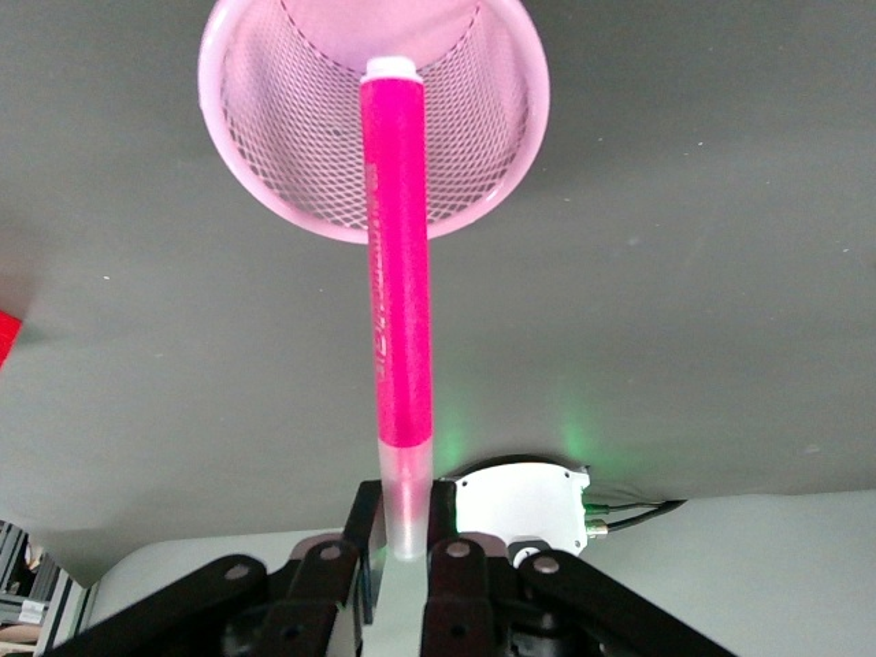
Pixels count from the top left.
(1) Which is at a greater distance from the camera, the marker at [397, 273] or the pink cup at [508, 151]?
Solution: pink cup
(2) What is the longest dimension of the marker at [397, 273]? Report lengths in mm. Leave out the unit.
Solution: 130
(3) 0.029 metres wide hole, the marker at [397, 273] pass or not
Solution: yes
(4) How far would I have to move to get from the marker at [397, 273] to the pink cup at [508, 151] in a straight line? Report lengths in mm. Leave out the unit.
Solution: 62
